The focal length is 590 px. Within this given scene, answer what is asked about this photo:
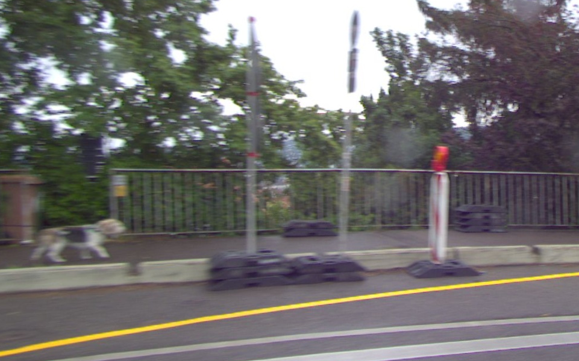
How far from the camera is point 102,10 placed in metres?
12.6

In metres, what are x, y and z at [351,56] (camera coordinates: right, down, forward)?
(0.67, -1.27, 6.26)

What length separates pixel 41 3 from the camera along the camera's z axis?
11.8m

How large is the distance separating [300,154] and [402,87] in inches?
139

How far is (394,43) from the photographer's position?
15820 millimetres

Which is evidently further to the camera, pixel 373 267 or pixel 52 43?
pixel 52 43

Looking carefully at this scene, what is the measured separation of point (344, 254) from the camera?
22.8 feet

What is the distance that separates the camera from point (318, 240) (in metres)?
8.71

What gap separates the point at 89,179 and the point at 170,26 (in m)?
2.80

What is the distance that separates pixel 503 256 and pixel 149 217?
612 cm

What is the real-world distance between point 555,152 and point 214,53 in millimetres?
6836

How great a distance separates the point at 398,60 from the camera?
16.0 m

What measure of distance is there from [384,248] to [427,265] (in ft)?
1.81

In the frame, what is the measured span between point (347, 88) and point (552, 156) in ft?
19.4

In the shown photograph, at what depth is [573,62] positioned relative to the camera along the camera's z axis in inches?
395

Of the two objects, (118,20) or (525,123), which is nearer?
(525,123)

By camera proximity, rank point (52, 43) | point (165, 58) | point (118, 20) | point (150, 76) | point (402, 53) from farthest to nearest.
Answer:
1. point (402, 53)
2. point (52, 43)
3. point (118, 20)
4. point (165, 58)
5. point (150, 76)

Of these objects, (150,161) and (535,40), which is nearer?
(150,161)

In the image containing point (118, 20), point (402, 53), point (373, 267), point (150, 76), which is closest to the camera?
point (373, 267)

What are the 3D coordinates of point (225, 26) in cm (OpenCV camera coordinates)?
(-127, -306, 1268)

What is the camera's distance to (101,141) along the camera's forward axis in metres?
11.2

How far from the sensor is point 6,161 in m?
9.96

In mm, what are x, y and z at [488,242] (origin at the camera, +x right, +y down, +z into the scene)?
(2717, 829, 7818)
